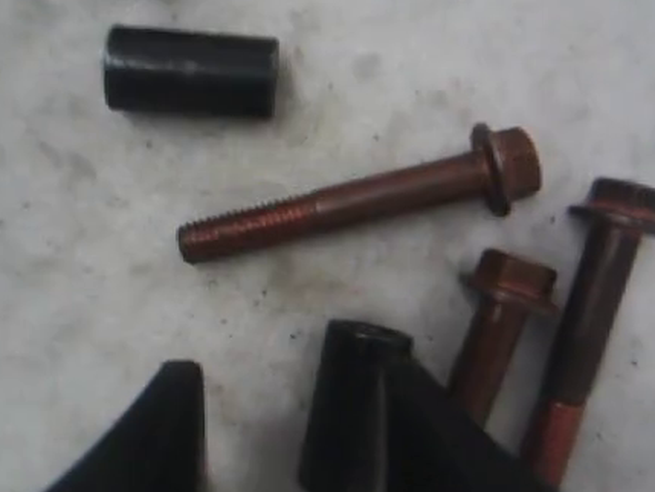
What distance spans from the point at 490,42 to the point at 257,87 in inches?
2.15

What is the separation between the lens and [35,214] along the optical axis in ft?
0.51

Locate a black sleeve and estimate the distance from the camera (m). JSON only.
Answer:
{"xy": [348, 407], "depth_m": 0.148}

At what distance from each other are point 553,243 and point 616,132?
2.8 centimetres

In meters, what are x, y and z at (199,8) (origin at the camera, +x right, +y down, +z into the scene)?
(-0.028, -0.051, 0.158)

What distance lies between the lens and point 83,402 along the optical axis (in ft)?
0.52

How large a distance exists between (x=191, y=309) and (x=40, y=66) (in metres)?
0.06

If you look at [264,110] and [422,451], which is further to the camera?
[264,110]

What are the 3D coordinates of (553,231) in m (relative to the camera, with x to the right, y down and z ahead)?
(0.049, -0.003, 0.165)

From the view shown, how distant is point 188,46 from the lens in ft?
0.47

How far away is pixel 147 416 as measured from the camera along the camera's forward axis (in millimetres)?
95

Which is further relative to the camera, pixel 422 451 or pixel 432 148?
pixel 432 148

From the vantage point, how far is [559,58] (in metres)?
0.17

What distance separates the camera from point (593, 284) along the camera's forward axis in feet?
0.51

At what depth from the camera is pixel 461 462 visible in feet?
0.29

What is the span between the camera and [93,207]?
0.516ft

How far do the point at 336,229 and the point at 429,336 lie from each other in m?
0.03

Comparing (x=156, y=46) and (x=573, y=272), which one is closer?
(x=156, y=46)
